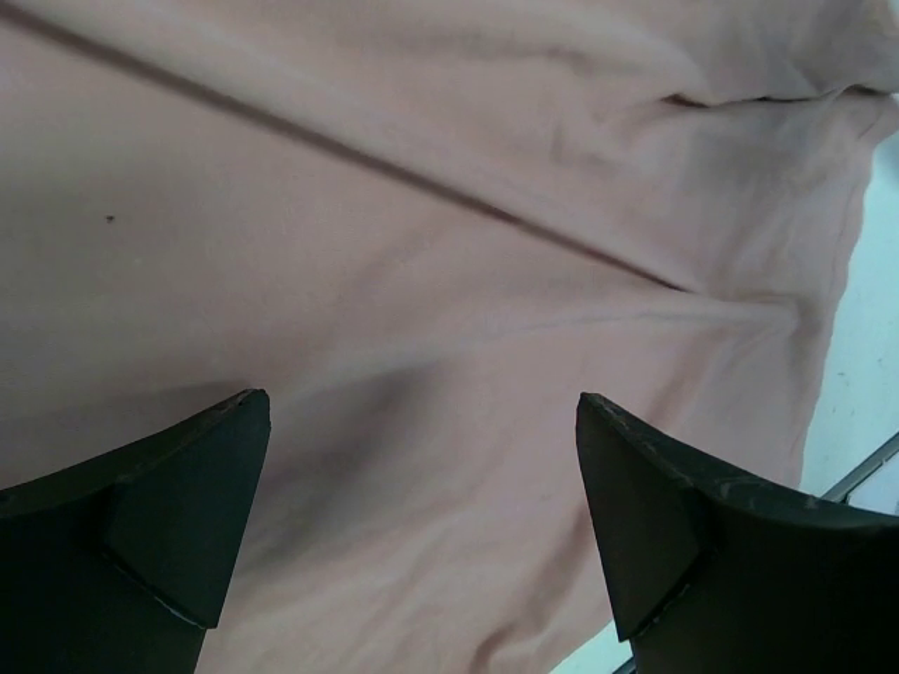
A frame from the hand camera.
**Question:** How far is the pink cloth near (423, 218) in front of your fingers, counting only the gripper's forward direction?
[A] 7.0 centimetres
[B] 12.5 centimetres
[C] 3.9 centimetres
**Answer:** A

